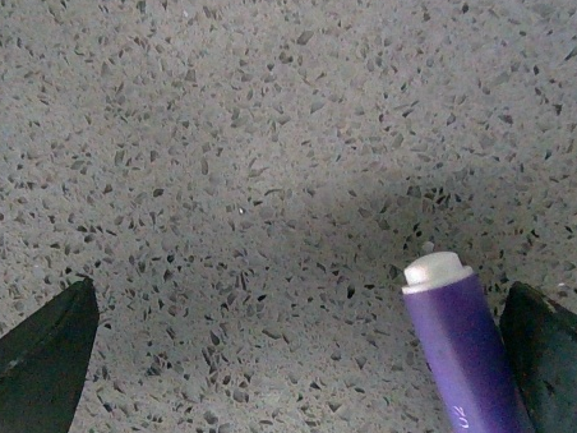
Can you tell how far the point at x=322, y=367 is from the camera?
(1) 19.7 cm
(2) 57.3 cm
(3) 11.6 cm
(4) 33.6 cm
(3)

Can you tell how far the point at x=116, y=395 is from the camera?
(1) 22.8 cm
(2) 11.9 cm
(2)

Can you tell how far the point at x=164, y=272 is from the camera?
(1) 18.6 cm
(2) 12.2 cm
(2)

